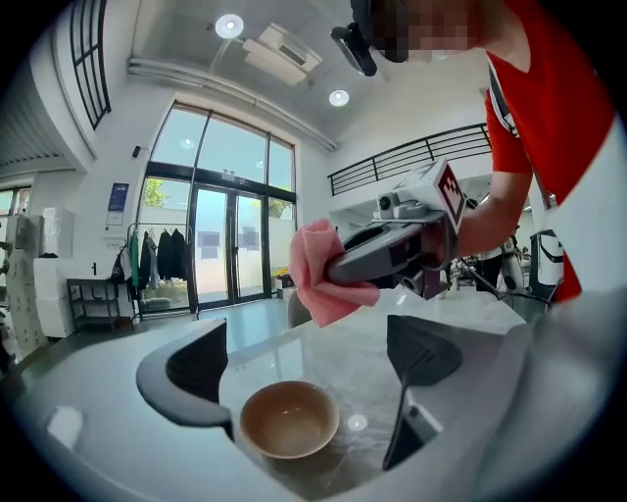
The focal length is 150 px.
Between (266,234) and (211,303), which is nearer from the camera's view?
(211,303)

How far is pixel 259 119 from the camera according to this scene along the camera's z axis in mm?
3058

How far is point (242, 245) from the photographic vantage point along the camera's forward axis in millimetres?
3064

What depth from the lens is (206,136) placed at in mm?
2448

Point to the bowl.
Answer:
[291,421]

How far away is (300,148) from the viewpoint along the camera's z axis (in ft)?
13.382

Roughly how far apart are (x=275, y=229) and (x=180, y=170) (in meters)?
2.480

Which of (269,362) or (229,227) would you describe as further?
(229,227)

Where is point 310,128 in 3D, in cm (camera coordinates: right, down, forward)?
(5.2, -371.5, 388.8)

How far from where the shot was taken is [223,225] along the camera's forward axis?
9.180 ft

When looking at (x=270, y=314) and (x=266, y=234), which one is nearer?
(x=270, y=314)

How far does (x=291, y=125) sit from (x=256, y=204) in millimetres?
2774

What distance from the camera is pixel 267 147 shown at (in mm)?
3604

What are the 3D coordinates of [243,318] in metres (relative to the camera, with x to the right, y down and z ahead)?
(-1.113, 1.216, 2.264)

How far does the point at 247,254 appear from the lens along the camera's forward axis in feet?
10.273

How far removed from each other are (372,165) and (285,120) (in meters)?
2.870

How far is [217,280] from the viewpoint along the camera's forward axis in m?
2.650

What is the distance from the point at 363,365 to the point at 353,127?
6017 millimetres
